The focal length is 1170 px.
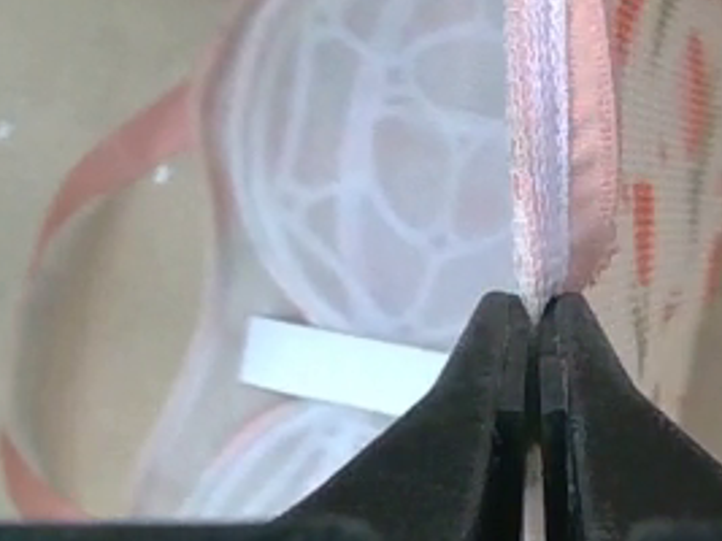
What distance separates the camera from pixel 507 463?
0.302 feet

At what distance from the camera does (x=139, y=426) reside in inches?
16.85

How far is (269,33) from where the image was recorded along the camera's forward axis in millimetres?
412

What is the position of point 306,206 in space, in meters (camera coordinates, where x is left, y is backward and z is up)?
(0.017, -0.405, 0.022)

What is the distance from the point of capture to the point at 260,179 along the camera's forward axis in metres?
0.41

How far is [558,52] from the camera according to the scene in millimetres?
147

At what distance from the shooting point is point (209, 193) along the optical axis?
16.52 inches

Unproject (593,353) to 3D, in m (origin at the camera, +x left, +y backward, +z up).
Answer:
(-0.024, -0.116, -0.008)

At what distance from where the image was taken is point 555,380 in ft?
0.36

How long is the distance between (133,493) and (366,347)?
0.319 ft

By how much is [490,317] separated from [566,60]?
38mm

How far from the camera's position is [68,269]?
444 mm

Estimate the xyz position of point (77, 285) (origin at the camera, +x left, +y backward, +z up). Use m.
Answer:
(0.100, -0.442, -0.004)

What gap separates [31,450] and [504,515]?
15.29 inches

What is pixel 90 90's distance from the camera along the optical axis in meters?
0.44
